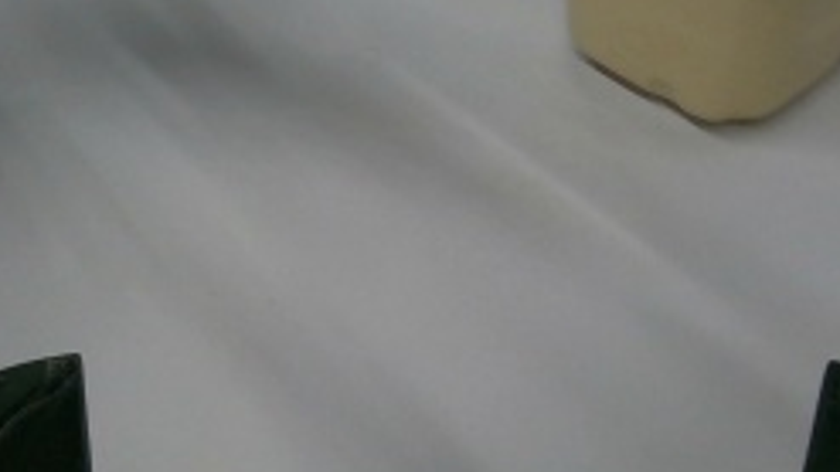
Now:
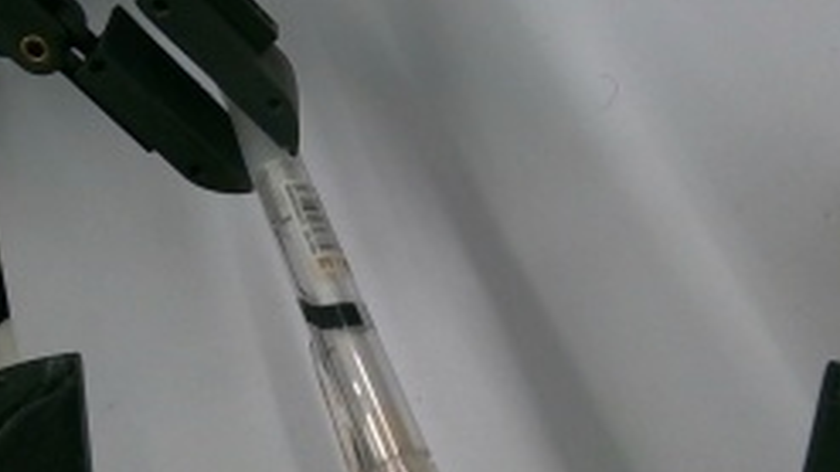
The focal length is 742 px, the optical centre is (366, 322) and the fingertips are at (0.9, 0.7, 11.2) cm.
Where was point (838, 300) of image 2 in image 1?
[588, 134]
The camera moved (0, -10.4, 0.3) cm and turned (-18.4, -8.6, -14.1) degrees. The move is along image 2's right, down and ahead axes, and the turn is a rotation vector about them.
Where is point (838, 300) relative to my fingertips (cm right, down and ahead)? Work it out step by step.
Match in image 1: (588, 134)
Lens distortion: small
With the camera's turn undone = (588, 134) rotated by (18.4, 8.6, 14.1) degrees = (840, -82)
Shift in y = -82 - 300 = -382 px
Pixels from centre = -82 - 322 = -404 px
Depth = (focal length * move down - pixels from centre * move ahead) / shift = (742 * (-10.4) - (-404) * 0.3) / (-382) = (-7716.8 - (-121.2)) / (-382) = -7595.6 / (-382) = 19.9 cm
Right of the camera = (x - centre x) * depth / focal length = (838 - 366) * 19.9 / 742 = 12.7 cm
Down from the camera = (y - centre y) * depth / focal length = (300 - 322) * 19.9 / 742 = -0.6 cm
From the fingertips = (right, down, depth) - fingertips = (12.7, -0.6, 19.9) - (0.9, 0.7, 11.2) = (11.8, -1.3, 8.7) cm
Would the fingertips close on that exact spot? no
